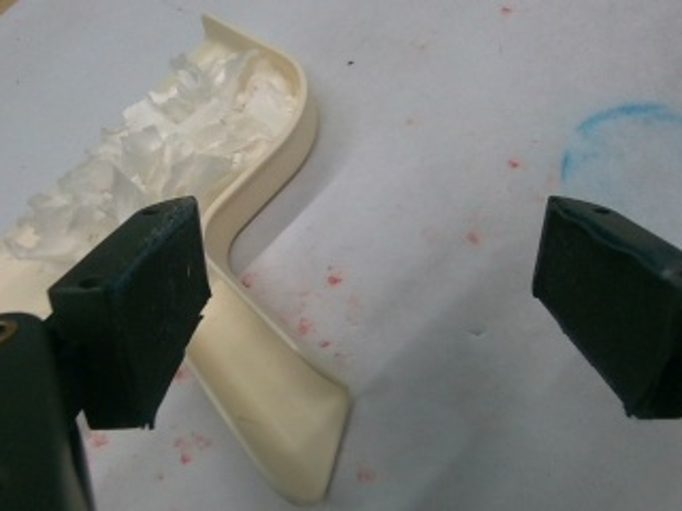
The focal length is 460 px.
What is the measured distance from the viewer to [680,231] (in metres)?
0.125

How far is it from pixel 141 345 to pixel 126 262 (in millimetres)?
14

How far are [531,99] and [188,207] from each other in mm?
122

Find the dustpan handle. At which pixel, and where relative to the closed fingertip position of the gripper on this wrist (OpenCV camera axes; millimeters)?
(267, 403), offset (-29, 50, 33)

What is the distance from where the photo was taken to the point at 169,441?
145 millimetres

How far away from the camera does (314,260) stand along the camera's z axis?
0.157m

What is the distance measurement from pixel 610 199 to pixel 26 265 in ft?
0.741

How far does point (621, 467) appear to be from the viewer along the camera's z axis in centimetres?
10.7

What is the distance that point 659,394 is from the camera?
0.073 metres

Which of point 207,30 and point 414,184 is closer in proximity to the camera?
point 414,184

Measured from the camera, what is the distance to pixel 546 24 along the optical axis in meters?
0.169

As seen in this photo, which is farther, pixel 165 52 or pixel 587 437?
pixel 165 52

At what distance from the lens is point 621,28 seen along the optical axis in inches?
6.22

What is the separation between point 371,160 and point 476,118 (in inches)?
1.55

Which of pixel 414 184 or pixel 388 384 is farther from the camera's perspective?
pixel 414 184

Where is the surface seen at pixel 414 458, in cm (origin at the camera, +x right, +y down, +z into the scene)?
(2.0, 5.4, 12.2)

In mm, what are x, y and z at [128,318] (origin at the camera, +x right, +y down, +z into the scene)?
(-34, 10, 74)

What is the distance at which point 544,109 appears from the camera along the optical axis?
0.154 meters
